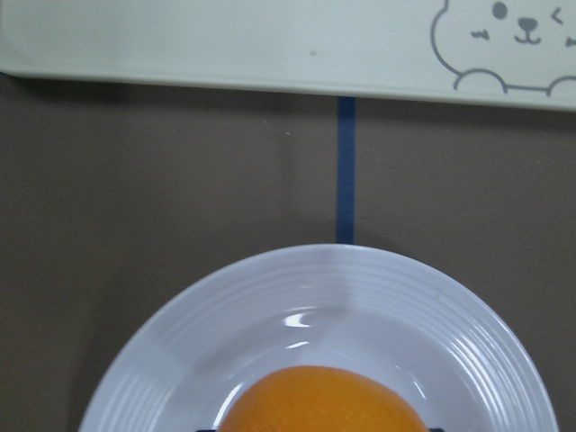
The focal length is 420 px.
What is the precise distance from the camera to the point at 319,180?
213mm

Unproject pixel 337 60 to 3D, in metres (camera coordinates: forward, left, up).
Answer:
(0.214, -0.025, 0.080)

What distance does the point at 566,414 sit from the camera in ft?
0.705

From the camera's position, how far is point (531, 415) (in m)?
0.185

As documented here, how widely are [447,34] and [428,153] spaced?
0.206 ft

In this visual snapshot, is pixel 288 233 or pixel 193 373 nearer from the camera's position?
pixel 193 373

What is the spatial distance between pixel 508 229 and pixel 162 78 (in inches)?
7.61

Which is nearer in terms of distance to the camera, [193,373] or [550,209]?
[193,373]

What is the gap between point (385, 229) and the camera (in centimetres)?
21.4

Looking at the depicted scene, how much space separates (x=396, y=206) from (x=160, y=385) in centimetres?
14.0

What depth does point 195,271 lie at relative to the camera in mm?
207

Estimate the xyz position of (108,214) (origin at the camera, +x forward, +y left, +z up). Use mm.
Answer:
(207, 89, 2)

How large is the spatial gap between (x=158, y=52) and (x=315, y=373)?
6.66 inches

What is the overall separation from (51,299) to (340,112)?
0.171m

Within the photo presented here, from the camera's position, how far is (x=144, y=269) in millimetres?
206

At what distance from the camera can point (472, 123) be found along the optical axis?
218mm

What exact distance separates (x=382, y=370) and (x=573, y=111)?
0.555 feet

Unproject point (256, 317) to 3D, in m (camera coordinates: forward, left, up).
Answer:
(0.189, 0.014, -0.045)

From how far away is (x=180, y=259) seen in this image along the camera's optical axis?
20.7 cm

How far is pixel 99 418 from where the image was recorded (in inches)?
6.84
